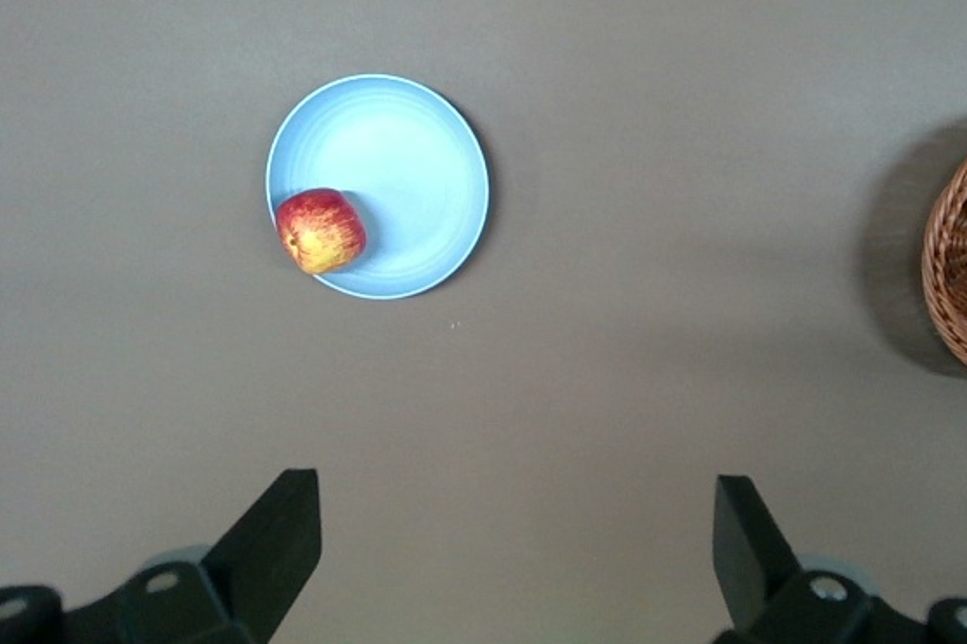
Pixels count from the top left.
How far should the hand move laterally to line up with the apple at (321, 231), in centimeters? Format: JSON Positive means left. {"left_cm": 19.0}
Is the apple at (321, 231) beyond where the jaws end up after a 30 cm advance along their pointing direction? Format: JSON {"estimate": true}
